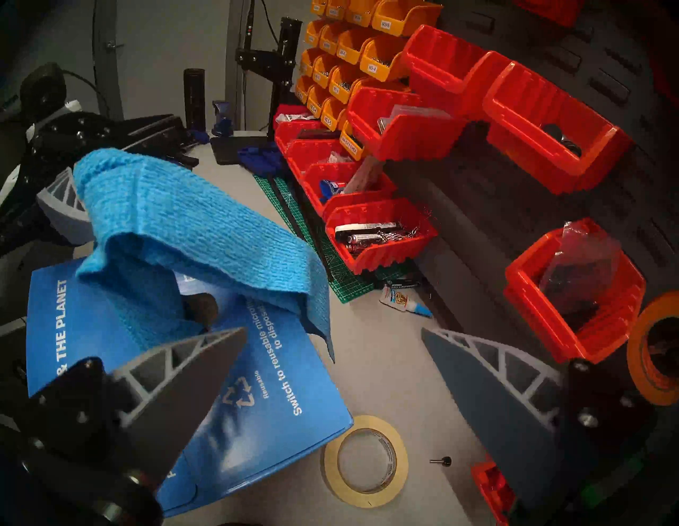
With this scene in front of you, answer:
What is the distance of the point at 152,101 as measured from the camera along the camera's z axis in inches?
68.94

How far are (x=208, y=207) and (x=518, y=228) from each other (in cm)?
38.9

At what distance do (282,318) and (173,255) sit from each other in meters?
0.102

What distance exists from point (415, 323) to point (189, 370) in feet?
1.567

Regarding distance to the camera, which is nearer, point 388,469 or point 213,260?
point 213,260

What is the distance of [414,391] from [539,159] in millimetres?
371

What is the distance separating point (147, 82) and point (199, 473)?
8.224ft

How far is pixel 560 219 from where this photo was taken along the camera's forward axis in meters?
0.283

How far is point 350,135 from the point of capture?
0.538 metres

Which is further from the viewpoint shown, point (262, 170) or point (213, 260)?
point (262, 170)

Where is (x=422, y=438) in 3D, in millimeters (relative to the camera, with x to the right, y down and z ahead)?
(131, 267, 356)

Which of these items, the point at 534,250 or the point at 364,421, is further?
the point at 364,421

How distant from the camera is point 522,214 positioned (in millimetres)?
327

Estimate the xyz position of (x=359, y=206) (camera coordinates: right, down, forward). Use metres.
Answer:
(0.041, -0.094, 0.442)

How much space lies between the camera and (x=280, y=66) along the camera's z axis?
0.585 m

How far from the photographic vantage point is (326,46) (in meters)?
0.533

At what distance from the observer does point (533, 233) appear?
1.040ft

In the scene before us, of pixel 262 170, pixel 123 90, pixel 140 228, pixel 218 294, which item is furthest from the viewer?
pixel 123 90

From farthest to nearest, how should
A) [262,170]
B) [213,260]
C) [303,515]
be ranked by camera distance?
[262,170], [303,515], [213,260]

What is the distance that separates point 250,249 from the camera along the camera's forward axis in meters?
0.111

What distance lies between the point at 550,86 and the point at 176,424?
36.5 centimetres

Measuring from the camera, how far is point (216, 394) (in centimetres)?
8.7

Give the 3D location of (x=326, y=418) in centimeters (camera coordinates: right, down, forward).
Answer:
(-0.5, 9.0, 14.1)
